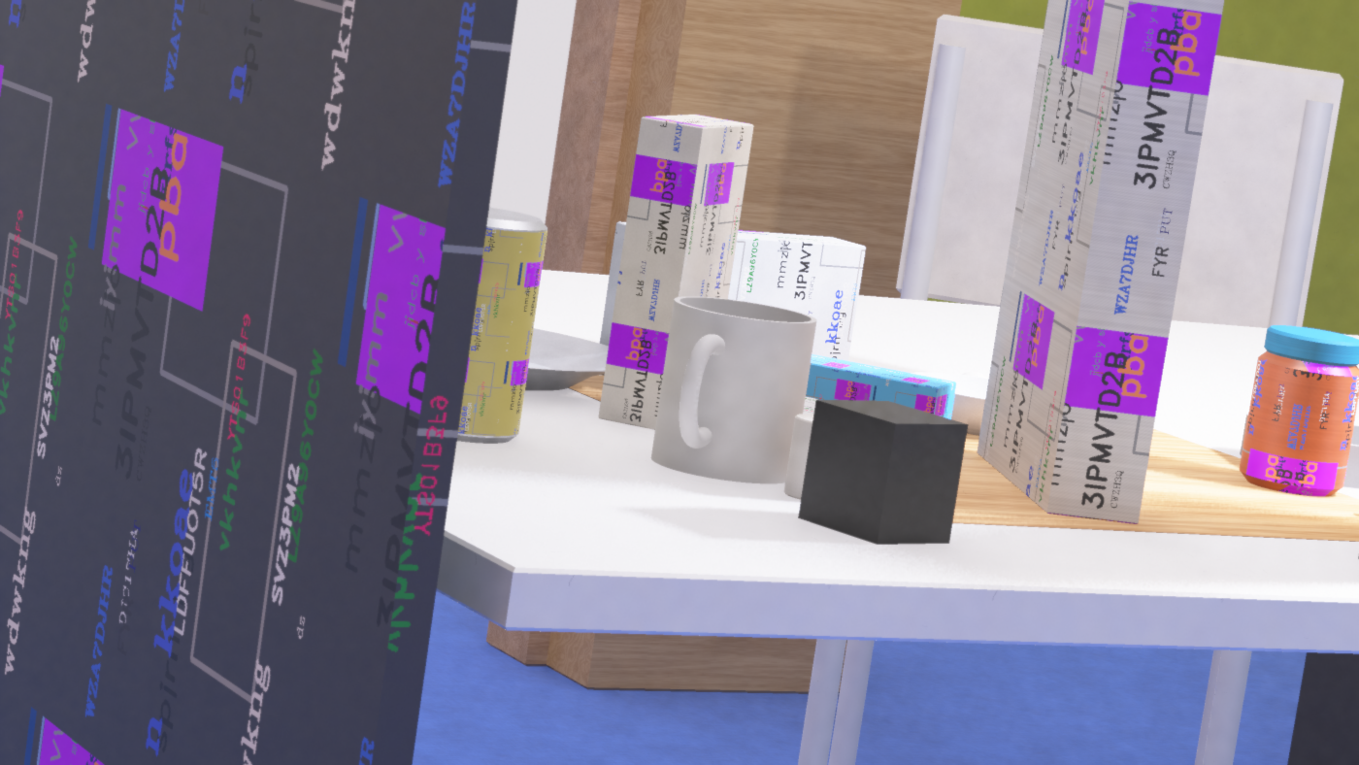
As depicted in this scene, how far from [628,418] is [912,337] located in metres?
0.656

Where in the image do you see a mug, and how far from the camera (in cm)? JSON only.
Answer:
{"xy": [732, 388], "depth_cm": 205.4}

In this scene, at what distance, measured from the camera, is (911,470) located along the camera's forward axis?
6.368 ft

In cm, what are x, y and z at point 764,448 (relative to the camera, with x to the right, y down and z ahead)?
(4.6, 3.5, 206.4)

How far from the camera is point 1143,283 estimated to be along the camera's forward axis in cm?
209.4

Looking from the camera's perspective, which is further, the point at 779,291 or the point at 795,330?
the point at 779,291

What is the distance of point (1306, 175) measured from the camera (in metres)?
3.907

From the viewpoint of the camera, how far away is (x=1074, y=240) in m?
2.122

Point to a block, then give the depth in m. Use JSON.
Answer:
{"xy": [882, 472], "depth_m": 1.933}

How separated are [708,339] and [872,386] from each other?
0.271 metres

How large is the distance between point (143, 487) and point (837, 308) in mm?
626

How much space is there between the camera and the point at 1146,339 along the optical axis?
6.886ft

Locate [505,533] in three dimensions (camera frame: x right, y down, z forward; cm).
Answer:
(-8.3, 7.2, 181.9)

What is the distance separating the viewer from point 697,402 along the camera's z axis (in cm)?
202.6

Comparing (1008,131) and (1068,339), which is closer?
(1068,339)

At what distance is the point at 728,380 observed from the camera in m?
2.054

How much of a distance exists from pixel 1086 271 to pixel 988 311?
3.238 feet

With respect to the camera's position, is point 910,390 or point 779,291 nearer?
point 910,390

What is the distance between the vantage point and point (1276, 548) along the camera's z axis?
6.905 feet
